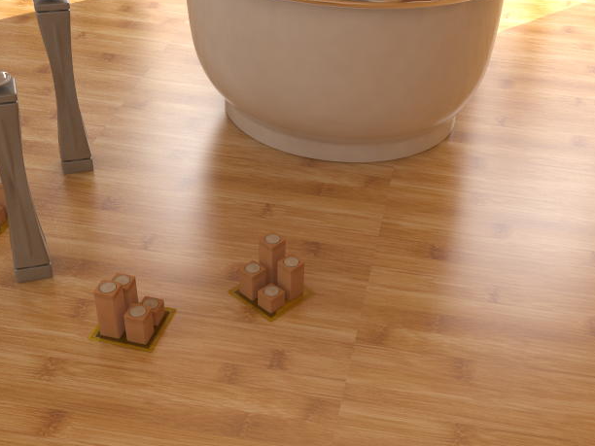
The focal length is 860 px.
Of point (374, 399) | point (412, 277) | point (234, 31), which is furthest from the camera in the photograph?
point (234, 31)

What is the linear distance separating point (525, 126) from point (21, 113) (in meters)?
1.49

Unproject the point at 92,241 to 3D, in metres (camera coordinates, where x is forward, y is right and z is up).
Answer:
(2.10, -0.49, -0.05)

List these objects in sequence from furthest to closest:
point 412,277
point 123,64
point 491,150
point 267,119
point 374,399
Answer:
point 123,64 → point 491,150 → point 267,119 → point 412,277 → point 374,399

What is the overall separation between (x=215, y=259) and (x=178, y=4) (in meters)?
1.51

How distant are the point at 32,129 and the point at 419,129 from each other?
3.56 feet

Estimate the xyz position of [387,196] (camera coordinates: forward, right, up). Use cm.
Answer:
(229, 24, 7)

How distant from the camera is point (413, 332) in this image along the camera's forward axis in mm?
1865

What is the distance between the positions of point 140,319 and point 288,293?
1.11 feet

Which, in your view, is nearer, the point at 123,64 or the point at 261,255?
the point at 261,255

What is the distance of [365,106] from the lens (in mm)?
2171

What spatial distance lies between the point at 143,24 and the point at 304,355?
67.1 inches

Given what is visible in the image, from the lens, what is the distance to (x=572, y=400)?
5.62 ft

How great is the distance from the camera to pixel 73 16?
123 inches

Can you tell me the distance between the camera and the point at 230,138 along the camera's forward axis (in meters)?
2.50

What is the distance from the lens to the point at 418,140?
2.44 meters

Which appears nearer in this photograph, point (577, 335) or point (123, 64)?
point (577, 335)

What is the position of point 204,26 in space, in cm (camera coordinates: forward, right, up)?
(225, -23, 50)

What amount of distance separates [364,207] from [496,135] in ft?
1.88

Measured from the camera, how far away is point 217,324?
73.8 inches

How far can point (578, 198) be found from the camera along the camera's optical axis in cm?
231

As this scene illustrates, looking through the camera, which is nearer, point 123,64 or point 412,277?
point 412,277

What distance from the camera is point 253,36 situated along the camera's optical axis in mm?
2121
